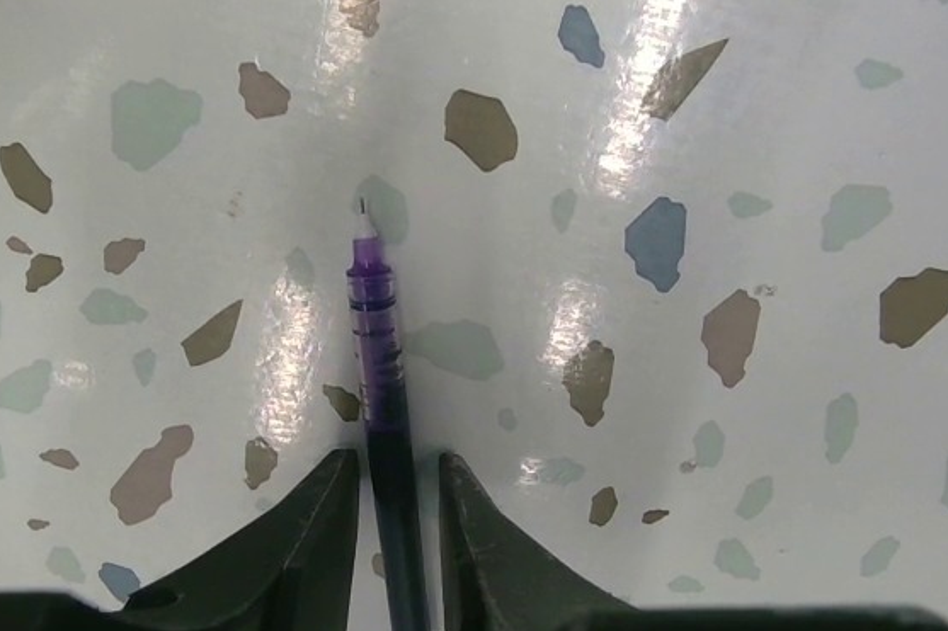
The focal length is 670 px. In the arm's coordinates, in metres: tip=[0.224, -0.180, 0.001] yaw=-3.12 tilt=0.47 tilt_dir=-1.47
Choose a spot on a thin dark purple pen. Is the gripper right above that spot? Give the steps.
Thin dark purple pen: at (373, 300)
Where the gripper would land: (398, 466)
Error right in the image ≈ -0.004 m
Error up in the image ≈ 0.039 m
Image right, in the arm's axes = (cos(yaw), sin(yaw)) = (cos(-3.12), sin(-3.12)) = (-1.000, -0.022)
Image up, in the arm's axes = (-sin(yaw), cos(yaw)) = (0.022, -1.000)
Move = error right · image right + error up · image up = -0.004 · (-1.000, -0.022) + 0.039 · (0.022, -1.000) = (0.005, -0.039) m
New position = tip + move = (0.224, -0.180) + (0.005, -0.039) = (0.229, -0.219) m
Distance to move = √(0.005² + (-0.039)²) = 0.039 m
Lined up (within 0.02 m)? 0.039 ≥ 0.02, so no
